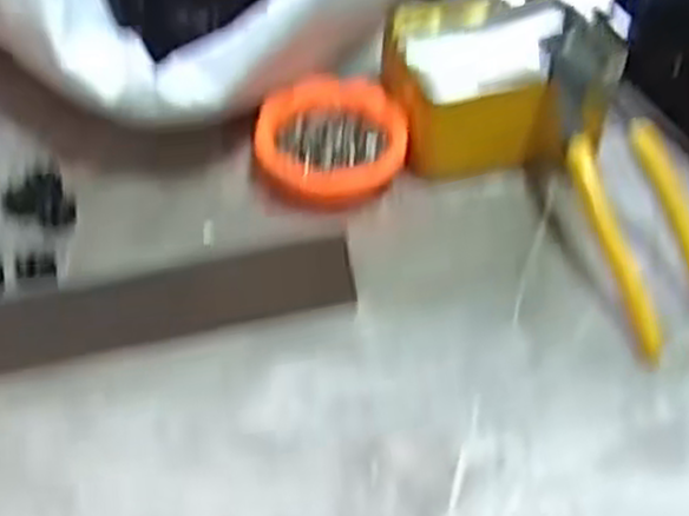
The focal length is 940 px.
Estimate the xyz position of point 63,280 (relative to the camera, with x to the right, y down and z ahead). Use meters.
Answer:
(-0.135, 0.011, 0.446)

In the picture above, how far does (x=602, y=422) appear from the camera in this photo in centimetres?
40.6

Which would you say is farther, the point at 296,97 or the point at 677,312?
the point at 296,97

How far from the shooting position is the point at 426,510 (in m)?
0.375

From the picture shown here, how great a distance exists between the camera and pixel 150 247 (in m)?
0.458

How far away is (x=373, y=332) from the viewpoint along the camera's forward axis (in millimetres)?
431

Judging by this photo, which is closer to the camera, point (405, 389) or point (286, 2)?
point (405, 389)

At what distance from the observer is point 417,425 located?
1.317 feet

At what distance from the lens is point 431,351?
0.427 metres

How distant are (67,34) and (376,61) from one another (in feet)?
0.543

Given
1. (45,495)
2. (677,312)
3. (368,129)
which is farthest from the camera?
(368,129)

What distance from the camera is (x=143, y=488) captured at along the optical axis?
37.1 centimetres

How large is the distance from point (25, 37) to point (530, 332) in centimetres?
28.6

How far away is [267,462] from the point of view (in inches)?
15.07

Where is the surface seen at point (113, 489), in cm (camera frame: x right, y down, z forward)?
(-9.1, 9.2, 37.0)

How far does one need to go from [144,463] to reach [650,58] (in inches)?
15.19

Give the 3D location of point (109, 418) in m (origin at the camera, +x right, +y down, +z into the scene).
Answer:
(-0.099, 0.067, 0.391)

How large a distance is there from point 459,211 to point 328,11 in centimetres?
12.2

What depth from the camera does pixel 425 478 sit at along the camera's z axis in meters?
0.384

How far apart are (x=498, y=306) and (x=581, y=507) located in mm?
103

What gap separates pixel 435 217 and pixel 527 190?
5.6 cm

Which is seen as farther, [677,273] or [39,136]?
[39,136]

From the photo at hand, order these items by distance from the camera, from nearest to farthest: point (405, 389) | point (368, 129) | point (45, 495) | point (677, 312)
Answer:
point (45, 495) < point (405, 389) < point (677, 312) < point (368, 129)
